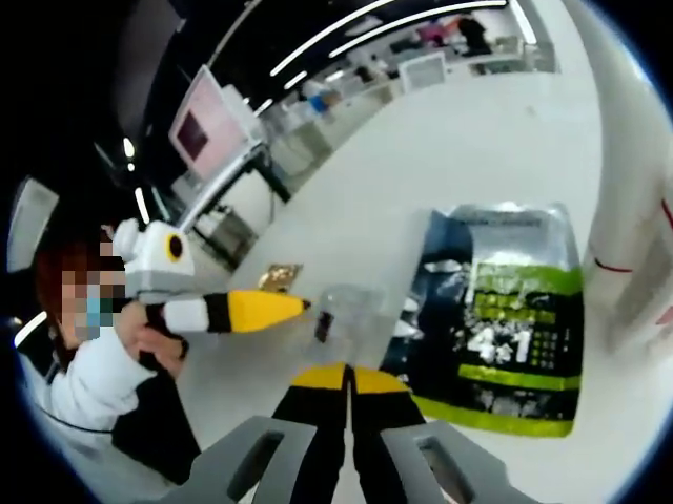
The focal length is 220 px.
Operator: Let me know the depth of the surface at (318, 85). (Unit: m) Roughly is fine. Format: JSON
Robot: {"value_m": 2.82}
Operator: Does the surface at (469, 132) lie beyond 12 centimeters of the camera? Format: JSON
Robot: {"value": true}
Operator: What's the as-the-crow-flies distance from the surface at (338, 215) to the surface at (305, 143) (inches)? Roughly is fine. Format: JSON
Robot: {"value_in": 124}
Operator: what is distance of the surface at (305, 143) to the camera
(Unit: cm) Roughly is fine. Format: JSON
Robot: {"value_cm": 287}
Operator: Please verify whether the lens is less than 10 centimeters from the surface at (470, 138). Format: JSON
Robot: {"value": false}
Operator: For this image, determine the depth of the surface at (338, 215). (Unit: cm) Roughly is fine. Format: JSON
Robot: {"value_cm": 27}
